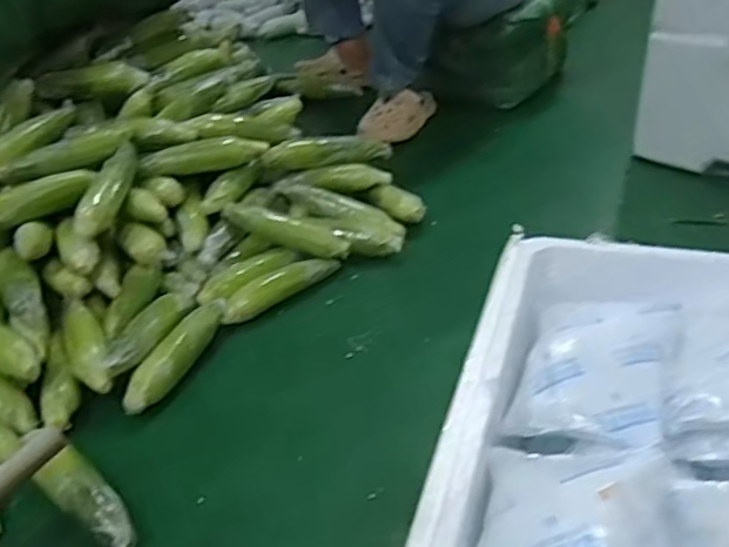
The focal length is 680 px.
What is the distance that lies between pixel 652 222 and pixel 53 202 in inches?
41.38

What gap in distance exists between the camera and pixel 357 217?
1247 millimetres

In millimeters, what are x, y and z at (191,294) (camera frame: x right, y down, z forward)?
(-290, 35, 1131)

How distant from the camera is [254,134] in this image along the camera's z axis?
128.9cm

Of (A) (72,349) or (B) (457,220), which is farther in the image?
(B) (457,220)

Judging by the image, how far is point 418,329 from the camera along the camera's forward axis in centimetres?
105.1

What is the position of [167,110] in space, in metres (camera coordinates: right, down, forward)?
(-0.364, -0.300, 1.241)

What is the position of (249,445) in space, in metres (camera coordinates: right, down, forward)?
(-0.152, 0.227, 0.894)

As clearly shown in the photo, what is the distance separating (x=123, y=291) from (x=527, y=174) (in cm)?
82.8

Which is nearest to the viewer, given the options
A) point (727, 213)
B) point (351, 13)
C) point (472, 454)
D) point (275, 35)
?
point (472, 454)

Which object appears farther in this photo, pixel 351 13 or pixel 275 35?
pixel 275 35

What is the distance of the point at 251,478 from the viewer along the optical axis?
0.852 metres

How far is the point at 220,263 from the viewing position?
3.830ft

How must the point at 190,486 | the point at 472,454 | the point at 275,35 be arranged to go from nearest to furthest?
the point at 472,454, the point at 190,486, the point at 275,35

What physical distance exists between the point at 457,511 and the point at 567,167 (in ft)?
3.715

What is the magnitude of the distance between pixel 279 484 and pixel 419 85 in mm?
1135

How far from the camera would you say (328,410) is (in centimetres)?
93.7

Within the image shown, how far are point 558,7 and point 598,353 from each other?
1.330 metres

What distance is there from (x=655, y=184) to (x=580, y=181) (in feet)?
0.446

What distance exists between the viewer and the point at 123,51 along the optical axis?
4.529 ft

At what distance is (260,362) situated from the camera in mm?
1024

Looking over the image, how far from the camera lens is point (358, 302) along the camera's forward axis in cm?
111.2
